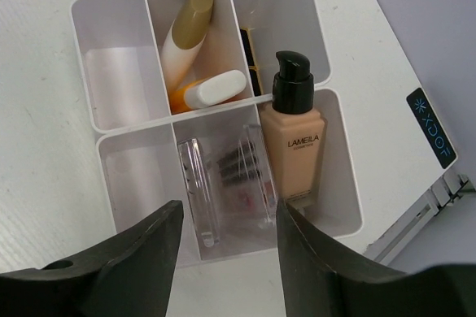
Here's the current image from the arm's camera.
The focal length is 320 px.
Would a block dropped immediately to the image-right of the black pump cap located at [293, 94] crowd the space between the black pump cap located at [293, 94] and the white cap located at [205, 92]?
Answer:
no
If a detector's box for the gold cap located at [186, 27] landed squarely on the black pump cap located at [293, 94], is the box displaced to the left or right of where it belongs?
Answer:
right
